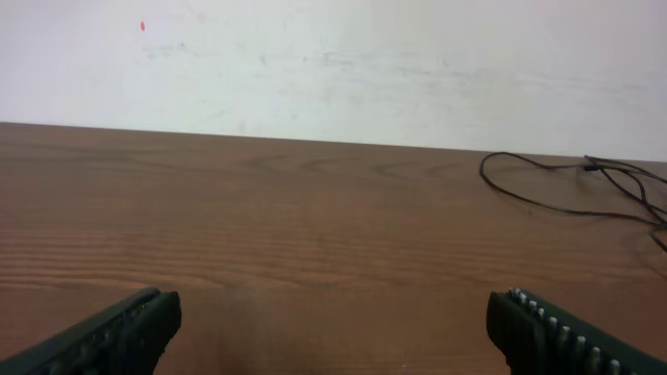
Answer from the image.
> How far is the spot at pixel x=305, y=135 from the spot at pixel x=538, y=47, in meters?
0.435 meters.
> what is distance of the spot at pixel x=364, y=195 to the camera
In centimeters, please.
47.8 centimeters.
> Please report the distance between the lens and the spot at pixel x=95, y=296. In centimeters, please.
28.4 centimeters.
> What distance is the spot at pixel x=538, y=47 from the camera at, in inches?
23.0 inches.
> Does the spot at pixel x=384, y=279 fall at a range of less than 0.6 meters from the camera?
Yes.
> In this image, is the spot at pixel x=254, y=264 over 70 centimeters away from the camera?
No.
